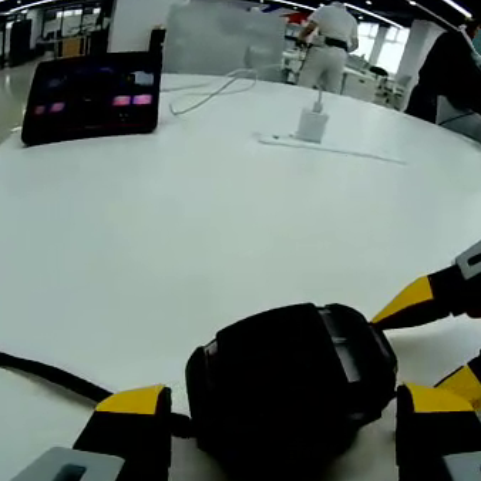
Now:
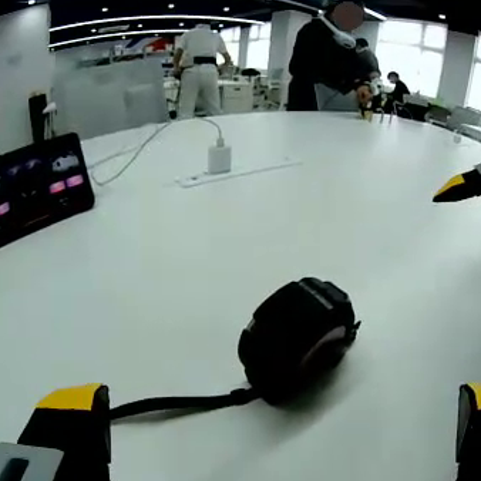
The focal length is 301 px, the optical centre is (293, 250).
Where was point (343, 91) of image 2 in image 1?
[465, 113]
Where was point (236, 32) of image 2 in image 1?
[374, 28]
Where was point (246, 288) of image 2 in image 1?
[271, 279]
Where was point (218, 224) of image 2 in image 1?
[278, 191]
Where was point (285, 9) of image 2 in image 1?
[426, 19]
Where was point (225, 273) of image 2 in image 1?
[254, 251]
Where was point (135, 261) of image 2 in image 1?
[160, 199]
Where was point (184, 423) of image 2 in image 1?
hidden
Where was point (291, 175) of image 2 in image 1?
[385, 171]
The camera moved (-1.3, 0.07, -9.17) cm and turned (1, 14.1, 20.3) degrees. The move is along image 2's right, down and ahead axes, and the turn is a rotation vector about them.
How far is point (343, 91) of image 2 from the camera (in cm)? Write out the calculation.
Match in image 1: (465, 113)
Lens distortion: too large to triangulate
Depth by eye ≈ 143.9 cm
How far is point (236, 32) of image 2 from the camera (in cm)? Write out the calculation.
Match in image 1: (374, 28)
Lens distortion: too large to triangulate
Depth by eye ≈ 549.8 cm
